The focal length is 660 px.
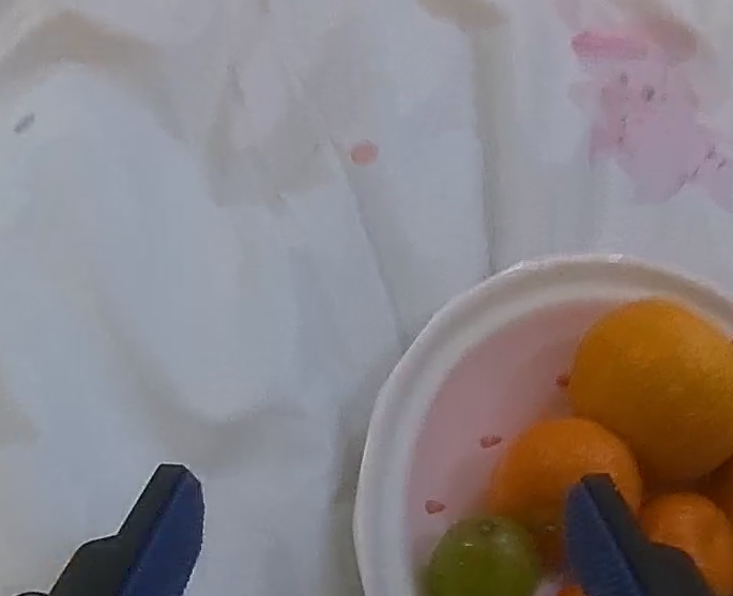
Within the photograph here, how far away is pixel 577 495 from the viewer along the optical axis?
0.360ft

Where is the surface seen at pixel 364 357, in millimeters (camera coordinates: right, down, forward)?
(-1, 19, 208)

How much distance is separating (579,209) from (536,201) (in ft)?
0.064

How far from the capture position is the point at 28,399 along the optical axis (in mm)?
177

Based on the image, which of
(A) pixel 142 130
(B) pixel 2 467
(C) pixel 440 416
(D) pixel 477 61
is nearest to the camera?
(B) pixel 2 467

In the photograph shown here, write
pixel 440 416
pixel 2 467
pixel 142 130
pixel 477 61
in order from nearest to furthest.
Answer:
1. pixel 2 467
2. pixel 440 416
3. pixel 142 130
4. pixel 477 61

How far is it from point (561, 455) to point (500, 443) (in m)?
0.040

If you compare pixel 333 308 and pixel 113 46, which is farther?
pixel 113 46

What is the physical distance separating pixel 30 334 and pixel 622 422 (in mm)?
183

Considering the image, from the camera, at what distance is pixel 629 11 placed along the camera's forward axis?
33.3 centimetres

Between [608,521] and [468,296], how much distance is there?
0.121 metres

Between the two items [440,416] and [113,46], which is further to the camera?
[113,46]

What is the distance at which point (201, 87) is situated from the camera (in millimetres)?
261

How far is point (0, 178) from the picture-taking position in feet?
0.719

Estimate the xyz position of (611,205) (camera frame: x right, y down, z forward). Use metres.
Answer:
(0.103, -0.039, 0.262)

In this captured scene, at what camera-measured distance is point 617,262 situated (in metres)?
0.230

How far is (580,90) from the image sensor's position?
0.292m

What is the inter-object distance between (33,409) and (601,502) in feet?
0.513

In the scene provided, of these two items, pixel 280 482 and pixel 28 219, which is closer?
pixel 280 482

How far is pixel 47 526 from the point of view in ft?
0.522

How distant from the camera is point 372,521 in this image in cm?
17.0

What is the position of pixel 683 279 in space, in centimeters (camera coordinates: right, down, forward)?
(12.0, -0.7, 23.0)

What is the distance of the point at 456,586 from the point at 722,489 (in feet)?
0.310
